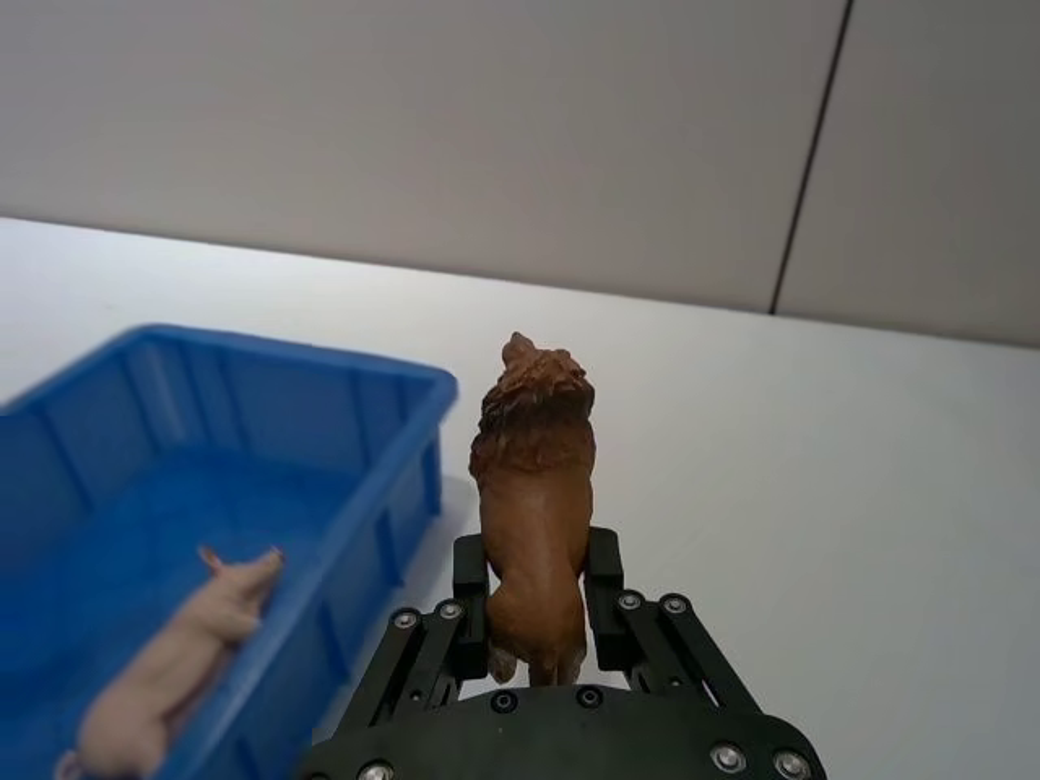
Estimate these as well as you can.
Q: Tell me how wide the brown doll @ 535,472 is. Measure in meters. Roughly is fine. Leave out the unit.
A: 0.03
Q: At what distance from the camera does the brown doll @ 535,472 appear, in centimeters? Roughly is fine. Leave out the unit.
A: 17
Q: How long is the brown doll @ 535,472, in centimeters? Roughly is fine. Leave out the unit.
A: 8
